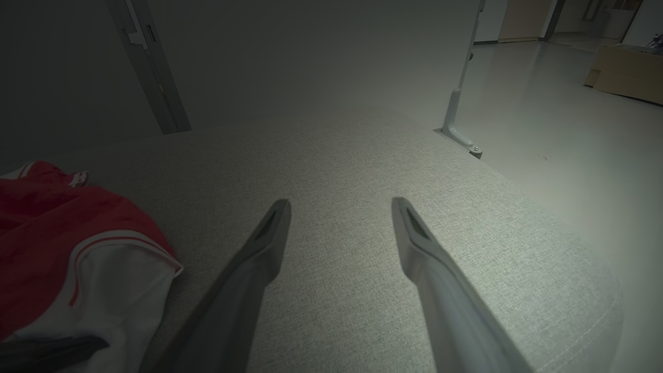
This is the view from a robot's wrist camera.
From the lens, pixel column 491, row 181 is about 310 mm away.
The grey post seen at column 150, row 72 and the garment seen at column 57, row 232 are 567 mm apart.
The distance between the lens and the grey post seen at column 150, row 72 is 611 mm.
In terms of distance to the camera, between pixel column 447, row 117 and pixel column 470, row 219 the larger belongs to pixel column 447, row 117.
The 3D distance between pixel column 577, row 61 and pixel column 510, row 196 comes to 3384 mm.
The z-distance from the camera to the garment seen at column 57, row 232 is 195 mm.
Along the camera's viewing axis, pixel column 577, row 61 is 2446 mm out.
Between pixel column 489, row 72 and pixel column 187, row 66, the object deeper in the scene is pixel column 489, row 72.
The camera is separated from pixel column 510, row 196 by 289 mm.
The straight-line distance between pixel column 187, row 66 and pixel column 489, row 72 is 2453 mm.
